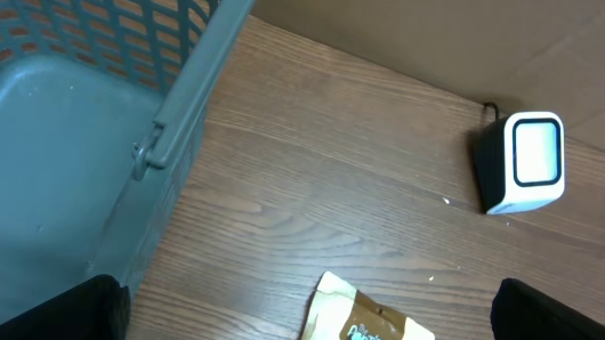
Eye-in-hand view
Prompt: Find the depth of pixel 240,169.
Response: Somewhere near 46.2 centimeters.

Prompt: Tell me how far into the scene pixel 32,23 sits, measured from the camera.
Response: The depth is 36.6 centimeters.

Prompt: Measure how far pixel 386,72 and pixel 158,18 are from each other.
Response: Roughly 32.3 centimeters in a straight line.

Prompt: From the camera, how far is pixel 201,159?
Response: Its depth is about 45.6 centimeters.

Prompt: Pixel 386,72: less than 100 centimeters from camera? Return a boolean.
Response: true

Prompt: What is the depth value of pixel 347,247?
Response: Its depth is about 46.0 centimeters.

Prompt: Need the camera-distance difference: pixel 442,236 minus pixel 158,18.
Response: About 12.0 centimeters.

